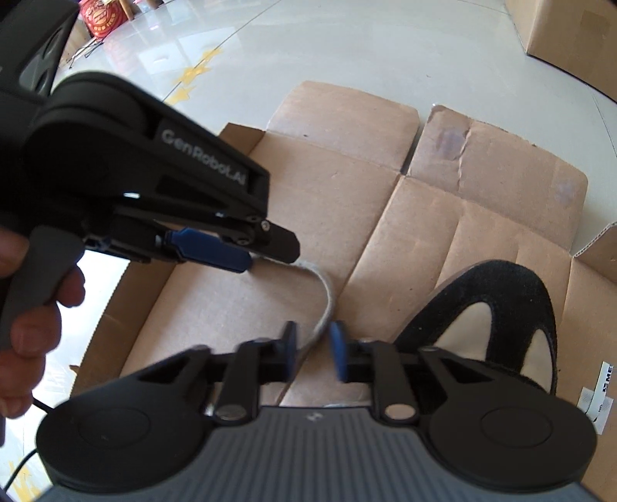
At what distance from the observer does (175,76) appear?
0.351 m

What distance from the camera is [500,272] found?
0.412 ft

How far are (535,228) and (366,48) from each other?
28.8cm

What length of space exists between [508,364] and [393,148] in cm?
17.1

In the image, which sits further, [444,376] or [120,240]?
[120,240]

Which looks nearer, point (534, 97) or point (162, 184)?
point (162, 184)

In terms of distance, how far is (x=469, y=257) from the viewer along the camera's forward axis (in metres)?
0.172

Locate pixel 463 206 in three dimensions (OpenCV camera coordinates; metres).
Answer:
(0.105, -0.037, 0.186)

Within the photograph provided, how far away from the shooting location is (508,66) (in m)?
0.249

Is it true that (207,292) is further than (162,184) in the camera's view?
Yes

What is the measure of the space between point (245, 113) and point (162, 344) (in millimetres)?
236

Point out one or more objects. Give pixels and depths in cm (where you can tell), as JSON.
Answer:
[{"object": "shoe", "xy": [501, 309], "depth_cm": 11.4}, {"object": "lace", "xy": [331, 303]}]

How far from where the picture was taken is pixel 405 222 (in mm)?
189

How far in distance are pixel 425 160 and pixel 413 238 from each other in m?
0.062

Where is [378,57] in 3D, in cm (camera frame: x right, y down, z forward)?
(7.3, -23.9, 27.7)

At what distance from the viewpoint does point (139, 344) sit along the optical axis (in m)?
0.190

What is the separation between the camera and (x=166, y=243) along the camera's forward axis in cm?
14.8

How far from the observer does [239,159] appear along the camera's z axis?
8.7cm
